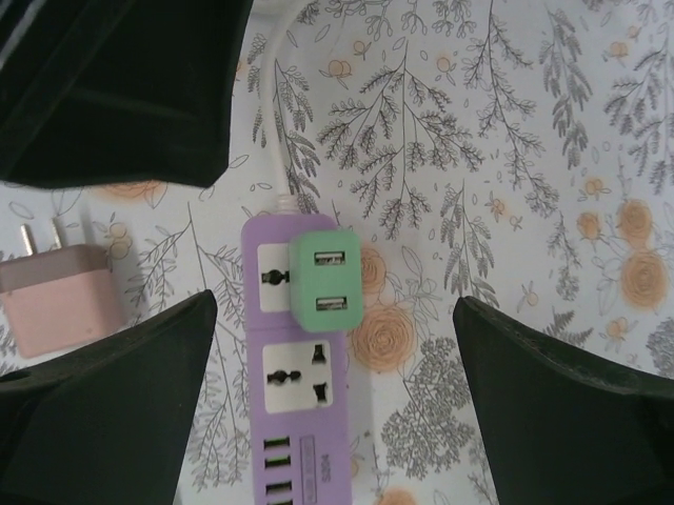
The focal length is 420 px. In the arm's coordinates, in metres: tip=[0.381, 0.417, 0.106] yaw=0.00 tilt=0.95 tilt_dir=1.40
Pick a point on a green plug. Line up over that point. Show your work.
Green plug: pixel (324, 286)
Where the gripper would land: (326, 301)
Offset right in the picture ≈ -0.001 m
Offset up in the picture ≈ 0.006 m
Picture right, in the arm's axes = (cos(yaw), sin(yaw)) = (cos(0.00), sin(0.00)) = (1.000, 0.000)
Picture up, in the arm's axes = (-sin(yaw), cos(yaw)) = (0.000, 1.000)
Move = offset right × picture right + offset up × picture up = -0.001 × (1.000, 0.000) + 0.006 × (0.000, 1.000) = (-0.001, 0.006) m
Goal = tip + move = (0.381, 0.417) + (-0.001, 0.006) = (0.380, 0.423) m
Distance to move = √((-0.001)² + 0.006²) = 0.006 m
Lined up before the move (within 0.02 m)? 0.006 < 0.02, so yes
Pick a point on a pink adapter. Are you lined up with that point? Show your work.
Pink adapter: pixel (53, 300)
Where the gripper would land: (326, 301)
Offset right in the picture ≈ -0.116 m
Offset up in the picture ≈ -0.001 m
Picture right, in the arm's axes = (cos(yaw), sin(yaw)) = (cos(0.00), sin(0.00)) = (1.000, 0.000)
Picture up, in the arm's axes = (-sin(yaw), cos(yaw)) = (0.000, 1.000)
Move = offset right × picture right + offset up × picture up = -0.116 × (1.000, 0.000) + (-0.001) × (0.000, 1.000) = (-0.116, -0.001) m
Goal = tip + move = (0.381, 0.417) + (-0.116, -0.001) = (0.265, 0.416) m
Distance to move = √((-0.116)² + (-0.001)²) = 0.116 m
Lined up (within 0.02 m)? 0.116 ≥ 0.02, so no
